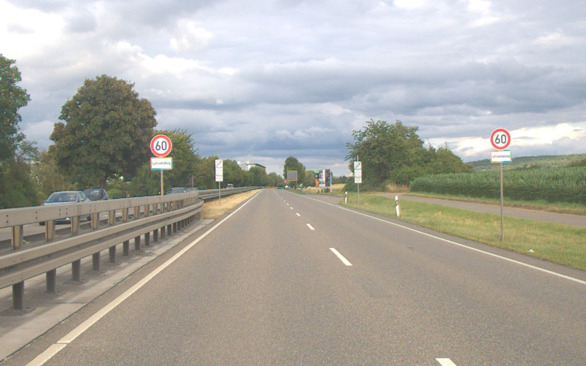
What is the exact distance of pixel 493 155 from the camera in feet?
69.6

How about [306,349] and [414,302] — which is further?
[414,302]

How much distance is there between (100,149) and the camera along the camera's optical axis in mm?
78365

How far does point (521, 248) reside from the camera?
57.6 ft

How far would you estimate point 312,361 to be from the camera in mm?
6410

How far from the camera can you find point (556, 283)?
38.3ft

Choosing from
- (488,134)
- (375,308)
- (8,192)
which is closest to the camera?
(375,308)

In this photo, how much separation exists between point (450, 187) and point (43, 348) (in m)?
56.2

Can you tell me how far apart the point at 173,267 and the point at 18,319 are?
5.34 metres

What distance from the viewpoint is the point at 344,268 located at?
1369cm

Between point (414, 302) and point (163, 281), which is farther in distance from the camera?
point (163, 281)

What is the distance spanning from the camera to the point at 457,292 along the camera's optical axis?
1072 cm

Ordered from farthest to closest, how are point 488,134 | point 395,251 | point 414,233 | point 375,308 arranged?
point 414,233
point 488,134
point 395,251
point 375,308

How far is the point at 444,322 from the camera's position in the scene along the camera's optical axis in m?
8.30

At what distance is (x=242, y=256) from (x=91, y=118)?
67.6m

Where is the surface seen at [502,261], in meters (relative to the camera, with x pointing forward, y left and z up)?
(14.96, -4.24, -1.51)

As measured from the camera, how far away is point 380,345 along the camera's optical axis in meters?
7.03

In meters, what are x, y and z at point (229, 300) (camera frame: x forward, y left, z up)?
(9.71, 0.84, -1.47)

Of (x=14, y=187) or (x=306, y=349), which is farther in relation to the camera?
(x=14, y=187)

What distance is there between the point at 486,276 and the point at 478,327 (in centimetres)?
481

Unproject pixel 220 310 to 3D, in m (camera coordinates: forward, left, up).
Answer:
(9.05, 0.89, -1.48)

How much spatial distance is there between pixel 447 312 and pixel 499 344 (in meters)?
1.81

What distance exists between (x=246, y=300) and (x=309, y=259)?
5.59 meters
